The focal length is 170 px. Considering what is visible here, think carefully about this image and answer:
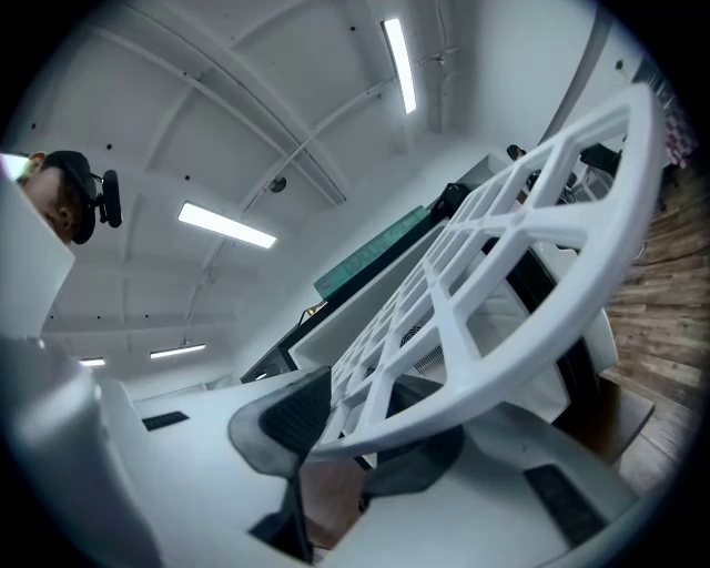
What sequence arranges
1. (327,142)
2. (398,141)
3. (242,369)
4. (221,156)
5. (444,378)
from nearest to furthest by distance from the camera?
(444,378) → (221,156) → (327,142) → (398,141) → (242,369)

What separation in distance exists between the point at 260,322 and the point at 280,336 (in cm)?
66.5

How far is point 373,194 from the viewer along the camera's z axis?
2804 millimetres

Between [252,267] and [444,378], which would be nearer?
[444,378]

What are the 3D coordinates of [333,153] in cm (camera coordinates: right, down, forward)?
(-27.6, -191.9, 209.9)

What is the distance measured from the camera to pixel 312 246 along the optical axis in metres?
3.181

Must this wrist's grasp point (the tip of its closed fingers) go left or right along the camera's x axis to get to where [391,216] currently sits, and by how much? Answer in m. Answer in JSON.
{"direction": "right", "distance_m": 0.673}

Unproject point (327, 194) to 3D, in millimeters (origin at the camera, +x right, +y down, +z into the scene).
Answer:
(-425, -1557, 2712)

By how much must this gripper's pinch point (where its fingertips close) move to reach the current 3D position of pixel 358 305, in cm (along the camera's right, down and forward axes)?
(1.9, -1.4, 18.6)

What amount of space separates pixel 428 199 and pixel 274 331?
4.074 meters

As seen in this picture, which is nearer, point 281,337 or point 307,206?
point 307,206

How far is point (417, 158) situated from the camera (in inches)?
100.19

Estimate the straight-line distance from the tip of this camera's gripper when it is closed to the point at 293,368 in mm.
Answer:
249

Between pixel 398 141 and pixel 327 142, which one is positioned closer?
pixel 327 142

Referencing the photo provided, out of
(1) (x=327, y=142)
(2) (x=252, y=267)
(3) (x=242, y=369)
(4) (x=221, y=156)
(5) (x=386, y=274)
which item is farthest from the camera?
(3) (x=242, y=369)

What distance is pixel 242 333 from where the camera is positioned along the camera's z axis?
3.865 metres

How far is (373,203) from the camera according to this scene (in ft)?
9.212

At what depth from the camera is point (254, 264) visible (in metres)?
3.236

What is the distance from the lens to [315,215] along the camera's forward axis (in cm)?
314.5

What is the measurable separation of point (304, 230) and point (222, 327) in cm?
366.6

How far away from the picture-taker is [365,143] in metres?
2.219

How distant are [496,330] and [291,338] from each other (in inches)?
16.67

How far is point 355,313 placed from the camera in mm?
305

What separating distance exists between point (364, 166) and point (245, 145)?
194.5cm

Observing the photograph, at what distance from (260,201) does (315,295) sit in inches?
74.66

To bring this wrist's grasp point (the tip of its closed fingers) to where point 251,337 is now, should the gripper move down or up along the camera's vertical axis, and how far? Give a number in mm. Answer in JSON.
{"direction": "down", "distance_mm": 1326}

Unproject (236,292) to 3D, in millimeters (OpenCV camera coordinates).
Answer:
(-2733, 208, 3516)
